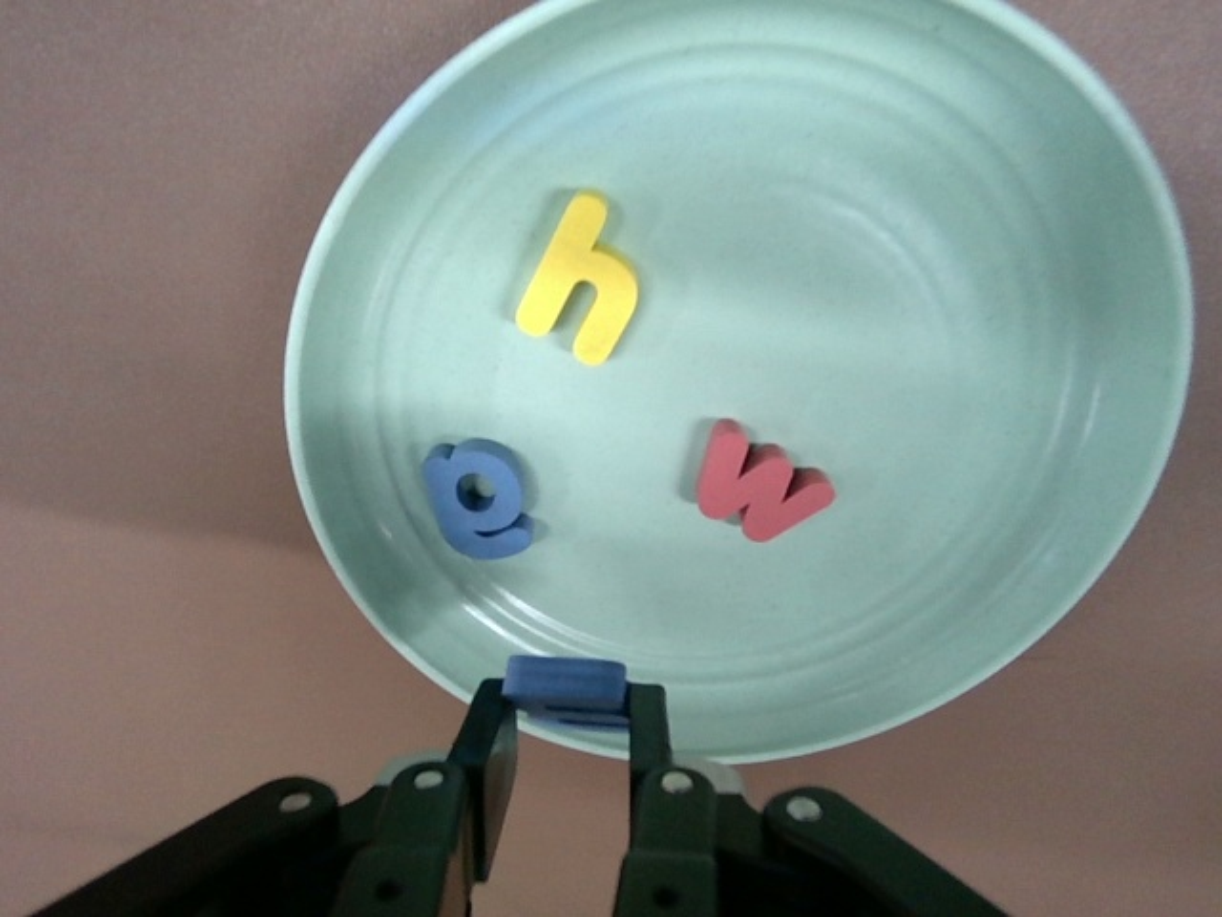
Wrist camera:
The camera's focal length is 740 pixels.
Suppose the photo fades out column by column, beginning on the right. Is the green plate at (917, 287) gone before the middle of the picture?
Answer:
yes
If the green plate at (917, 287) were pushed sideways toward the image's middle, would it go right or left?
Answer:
left
